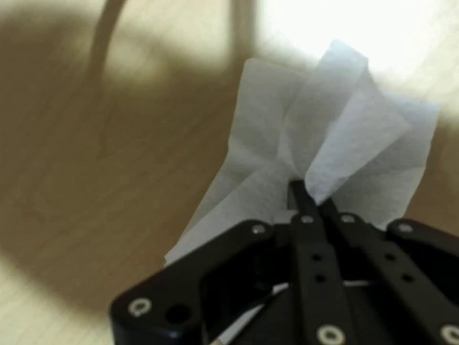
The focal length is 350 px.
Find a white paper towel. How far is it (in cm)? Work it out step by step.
Position in the image: (336, 134)
Edge pixels: (228, 141), (402, 214)
Size in pixels = √((402 - 228)² + (214 - 141)²) = 189 px
True size ≈ 9.1 cm
Distance = focal length × true size / size in pixels = 350 × 9.1 / 189 = 16.9 cm
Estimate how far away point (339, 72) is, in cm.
15.9
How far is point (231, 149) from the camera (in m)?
0.18
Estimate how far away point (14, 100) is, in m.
0.21
